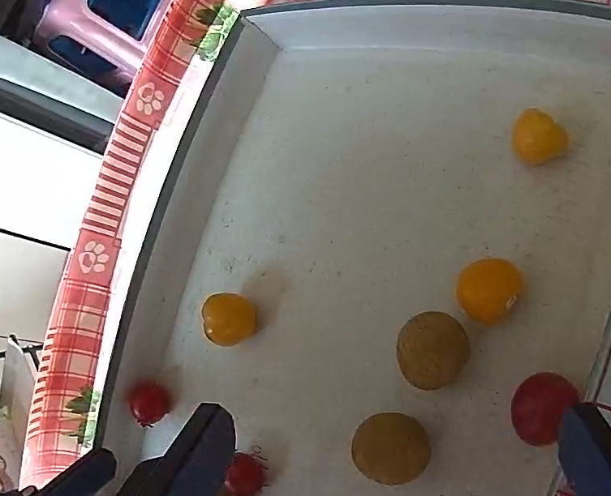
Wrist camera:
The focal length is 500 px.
Of the spot at pixel (293,408) and the spot at pixel (88,178), which is a longer way from the camera?
Answer:
The spot at pixel (88,178) is more distant.
Is the spot at pixel (57,300) nearer than 12cm to the camera or not?
Answer:
Nope.
Is the spot at pixel (372,483) farther from the camera than the spot at pixel (118,402), or is it the other way around?
Answer:
The spot at pixel (118,402) is further.
How far away does the spot at pixel (377,248) sit from the point where this was shot?
Answer:
Maybe 19.9cm.
what is distance between the spot at pixel (57,300) and the spot at pixel (372,483)
Answer:
Straight line: 18.6cm.
What is the distance between the camera and the spot at pixel (453,271)?
Answer:
The camera is 17.7cm from the spot at pixel (453,271).
